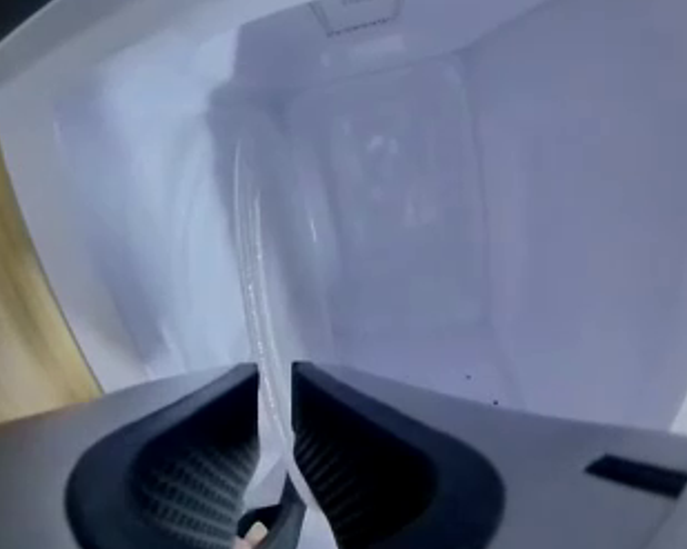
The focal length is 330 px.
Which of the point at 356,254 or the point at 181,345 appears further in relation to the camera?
the point at 356,254

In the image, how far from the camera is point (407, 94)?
0.28 metres

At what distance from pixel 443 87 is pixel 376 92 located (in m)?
0.06

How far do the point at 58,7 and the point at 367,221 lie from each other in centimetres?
31.5

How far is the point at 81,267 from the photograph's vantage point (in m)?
0.08

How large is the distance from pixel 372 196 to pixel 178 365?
0.26 meters

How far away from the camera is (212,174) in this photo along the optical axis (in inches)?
5.92

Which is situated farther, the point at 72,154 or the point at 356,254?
the point at 356,254

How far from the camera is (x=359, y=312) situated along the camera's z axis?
15.29 inches

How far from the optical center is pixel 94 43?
0.05 meters

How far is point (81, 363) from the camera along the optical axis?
110 mm

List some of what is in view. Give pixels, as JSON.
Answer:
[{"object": "clear glass turntable plate", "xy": [263, 236]}]

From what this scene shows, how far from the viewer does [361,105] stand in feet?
0.94

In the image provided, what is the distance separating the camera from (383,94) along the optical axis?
0.923 feet

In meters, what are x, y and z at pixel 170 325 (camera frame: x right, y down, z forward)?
(-0.061, 0.020, 0.111)

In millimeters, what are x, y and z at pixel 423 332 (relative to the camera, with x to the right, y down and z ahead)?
(89, 65, 384)

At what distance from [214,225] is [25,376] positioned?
0.10 metres

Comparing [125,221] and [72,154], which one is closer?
[72,154]
